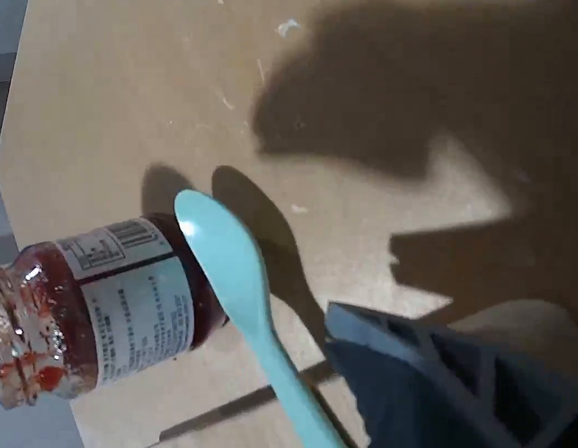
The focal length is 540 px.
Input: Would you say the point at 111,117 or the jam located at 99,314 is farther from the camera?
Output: the point at 111,117
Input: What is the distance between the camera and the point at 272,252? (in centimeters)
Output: 18.8 cm
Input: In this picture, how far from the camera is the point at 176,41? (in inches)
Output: 7.8 in
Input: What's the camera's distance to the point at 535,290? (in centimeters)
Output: 12.5 cm
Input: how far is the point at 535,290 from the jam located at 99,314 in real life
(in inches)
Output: 4.9 in
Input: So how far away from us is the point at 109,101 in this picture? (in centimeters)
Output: 25.4 cm
